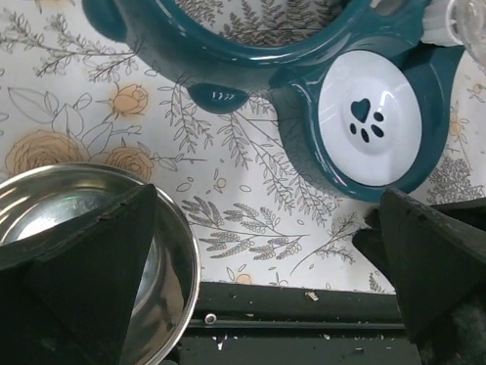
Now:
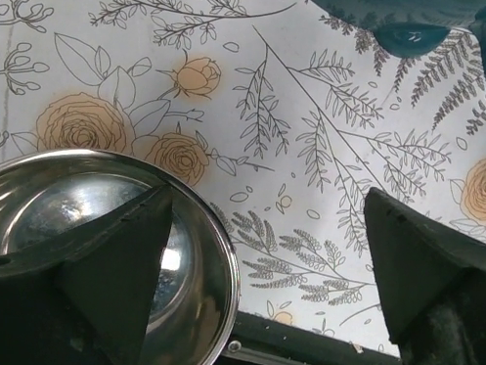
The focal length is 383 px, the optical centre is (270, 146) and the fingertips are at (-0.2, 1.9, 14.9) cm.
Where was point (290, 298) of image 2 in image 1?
[245, 261]
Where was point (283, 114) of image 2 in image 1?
[202, 116]
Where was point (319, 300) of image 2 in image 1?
[268, 258]
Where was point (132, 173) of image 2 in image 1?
[94, 182]
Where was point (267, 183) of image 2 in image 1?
[203, 171]
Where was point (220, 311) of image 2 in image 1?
[187, 288]
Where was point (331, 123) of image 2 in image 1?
[241, 115]
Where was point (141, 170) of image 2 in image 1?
[107, 177]
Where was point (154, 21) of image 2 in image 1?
[87, 64]
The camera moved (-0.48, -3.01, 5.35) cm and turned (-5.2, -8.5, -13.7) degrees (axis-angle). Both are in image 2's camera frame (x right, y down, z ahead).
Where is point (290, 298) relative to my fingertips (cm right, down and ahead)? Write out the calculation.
In image 1: (245, 261)
Lens distortion: small
With the camera's turn undone = (245, 261) rotated by (5.2, 8.5, 13.7) degrees = (280, 222)
Disparity in y = 222 - 298 = -76 px
Pixels from centre = 222 - 146 = 76 px
Depth = (focal length * move down - pixels from centre * move ahead) / disparity = (383 * (-3.01) - 76 * 5.35) / (-76) = (-1152.83 - 406.6) / (-76) = -1559.43 / (-76) = 20.5 cm
Right of the camera = (x - centre x) * depth / focal length = (290 - 270) * 20.5 / 383 = 1.1 cm
Down from the camera = (y - centre y) * depth / focal length = (298 - 146) * 20.5 / 383 = 8.1 cm
From the fingertips = (right, down, depth) - fingertips = (1.1, 8.1, 20.5) - (-0.2, 1.9, 14.9) = (1.3, 6.2, 5.6) cm
Between the fingers? no
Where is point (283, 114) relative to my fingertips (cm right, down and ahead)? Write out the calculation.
In image 1: (202, 116)
Lens distortion: small
With the camera's turn undone = (202, 116) rotated by (5.2, 8.5, 13.7) degrees = (272, 73)
Disparity in y = 73 - 114 = -41 px
Pixels from centre = 73 - 146 = -73 px
Depth = (focal length * move down - pixels from centre * move ahead) / disparity = (383 * (-3.01) - (-73) * 5.35) / (-41) = (-1152.83 - (-390.55)) / (-41) = -762.28 / (-41) = 18.6 cm
Right of the camera = (x - centre x) * depth / focal length = (283 - 270) * 18.6 / 383 = 0.6 cm
Down from the camera = (y - centre y) * depth / focal length = (114 - 146) * 18.6 / 383 = -1.6 cm
From the fingertips = (right, down, depth) - fingertips = (0.6, -1.6, 18.6) - (-0.2, 1.9, 14.9) = (0.8, -3.5, 3.7) cm
Between the fingers? no
